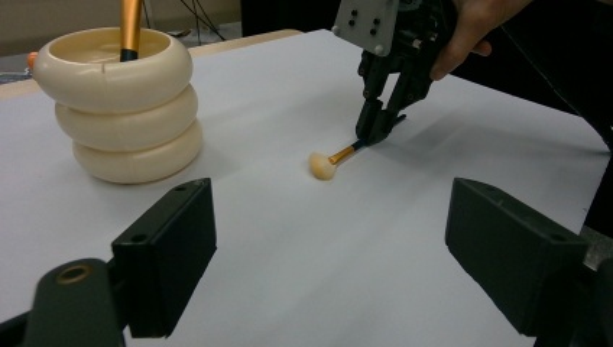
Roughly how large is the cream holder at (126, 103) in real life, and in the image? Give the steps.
Physical size ≈ 12.7 cm
Opposite edges: (106, 28), (130, 182)
Apparent size = √((130 − 106)² + (182 − 28)²) = 156 px
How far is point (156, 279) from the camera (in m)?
0.07
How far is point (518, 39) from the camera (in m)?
0.28
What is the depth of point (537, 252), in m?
0.07
